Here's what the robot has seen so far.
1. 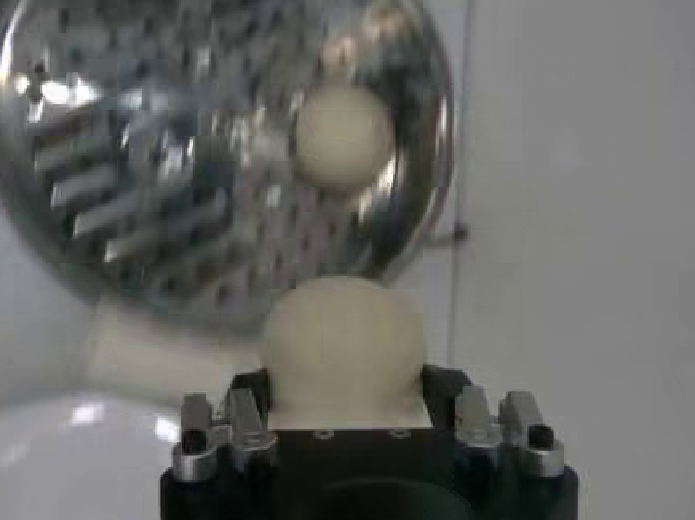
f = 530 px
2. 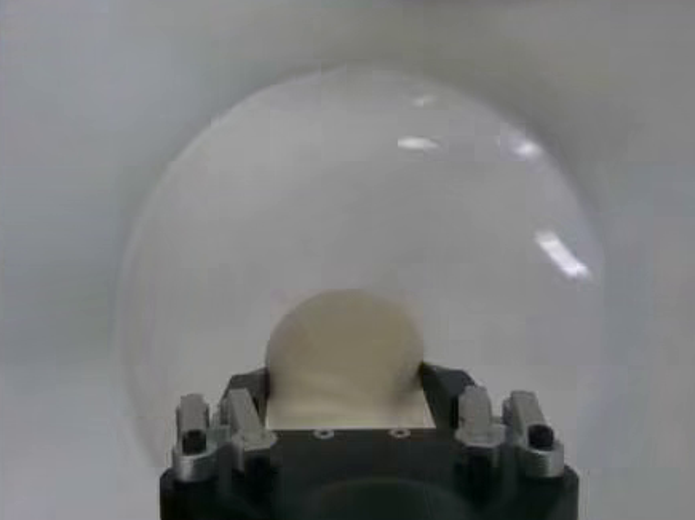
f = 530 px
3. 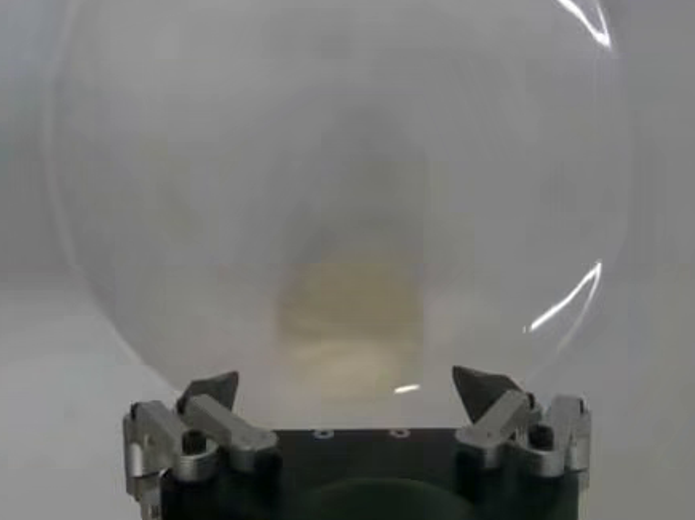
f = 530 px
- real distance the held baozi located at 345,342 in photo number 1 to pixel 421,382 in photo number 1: 4 centimetres
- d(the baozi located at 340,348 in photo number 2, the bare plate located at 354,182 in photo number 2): 14 centimetres
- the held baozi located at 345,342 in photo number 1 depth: 22 centimetres
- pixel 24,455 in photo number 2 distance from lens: 31 centimetres
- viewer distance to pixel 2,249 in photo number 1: 43 centimetres
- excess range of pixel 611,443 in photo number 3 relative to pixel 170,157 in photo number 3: 9 centimetres
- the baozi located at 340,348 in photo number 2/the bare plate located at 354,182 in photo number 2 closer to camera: The baozi
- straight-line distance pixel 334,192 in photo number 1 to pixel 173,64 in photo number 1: 14 centimetres
